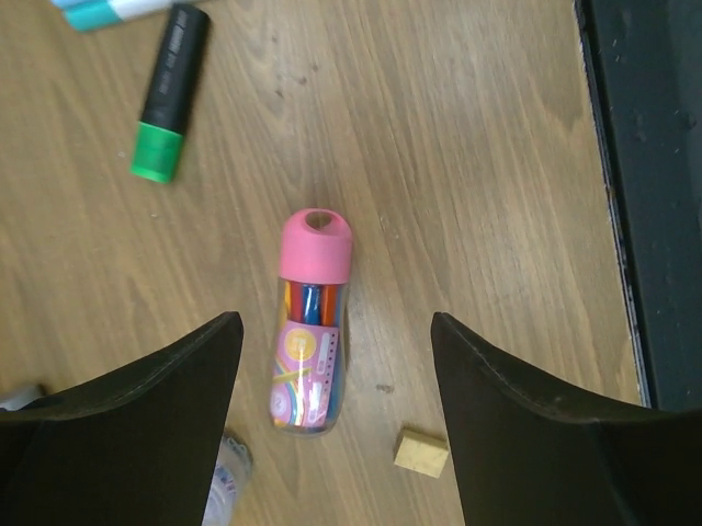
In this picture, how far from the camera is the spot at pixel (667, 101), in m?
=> About 0.246 meters
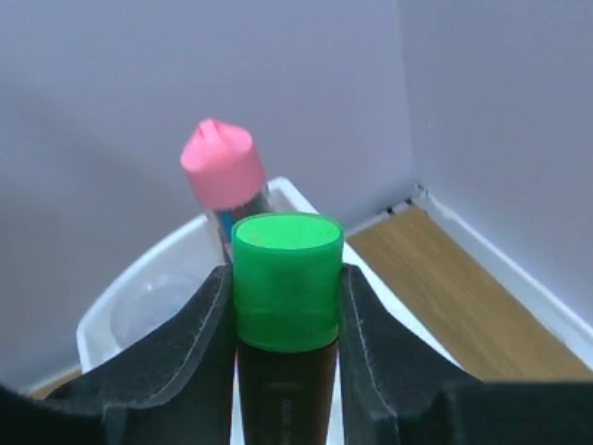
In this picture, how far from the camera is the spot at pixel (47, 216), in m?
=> About 0.592 meters
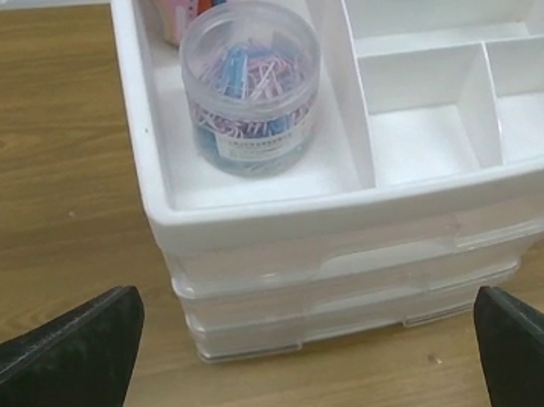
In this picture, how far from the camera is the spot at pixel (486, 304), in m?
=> About 0.137 meters
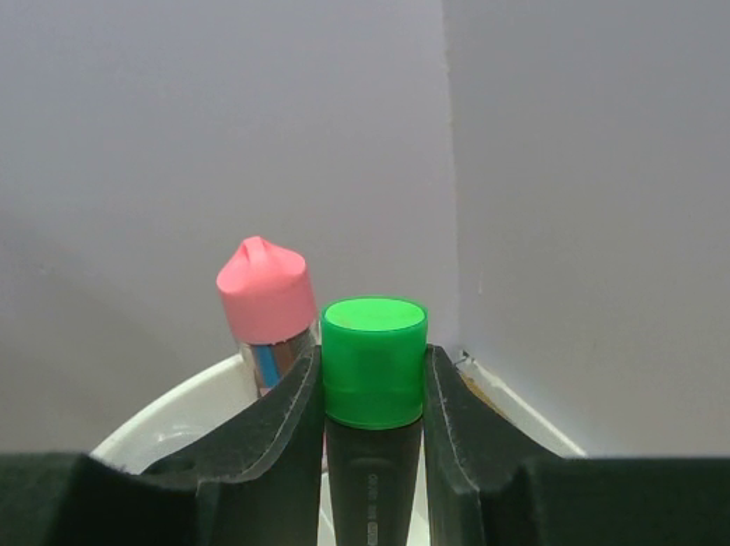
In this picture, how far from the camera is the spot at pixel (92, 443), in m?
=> About 0.554 meters
